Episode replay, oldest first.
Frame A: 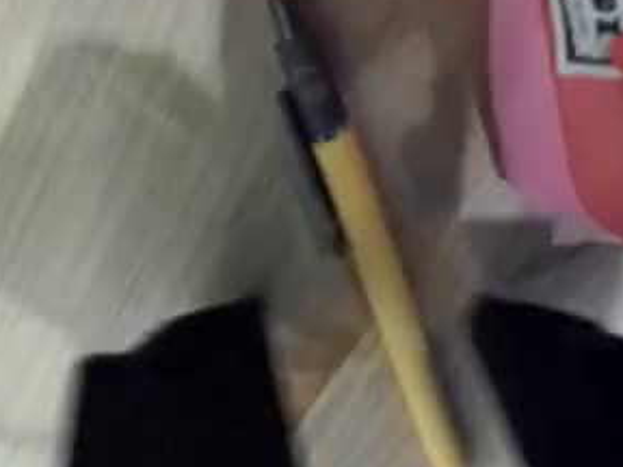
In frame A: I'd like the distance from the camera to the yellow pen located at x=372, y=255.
19.5 centimeters.
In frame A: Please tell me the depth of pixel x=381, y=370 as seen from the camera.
21.9 centimeters.
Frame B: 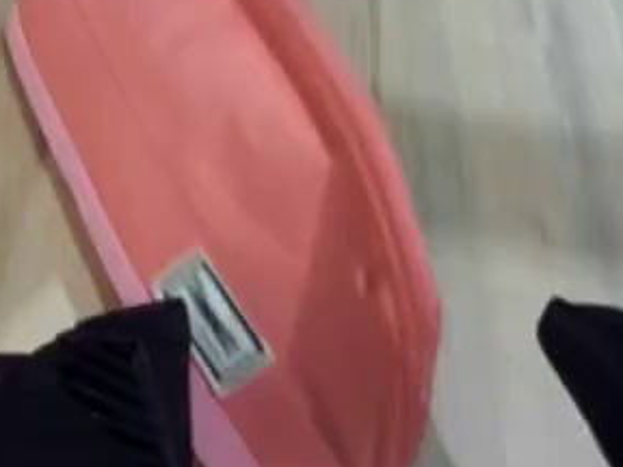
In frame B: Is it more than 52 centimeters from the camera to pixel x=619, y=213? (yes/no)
No.
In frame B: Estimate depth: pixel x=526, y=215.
35.6 centimeters.
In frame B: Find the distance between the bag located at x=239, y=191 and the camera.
21.0 centimeters.
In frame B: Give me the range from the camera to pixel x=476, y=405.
29.1 centimeters.
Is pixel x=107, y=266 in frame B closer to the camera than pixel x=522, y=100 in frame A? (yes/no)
No.
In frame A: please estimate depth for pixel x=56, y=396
20.6 centimeters.
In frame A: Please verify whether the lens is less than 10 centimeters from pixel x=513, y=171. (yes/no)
No.
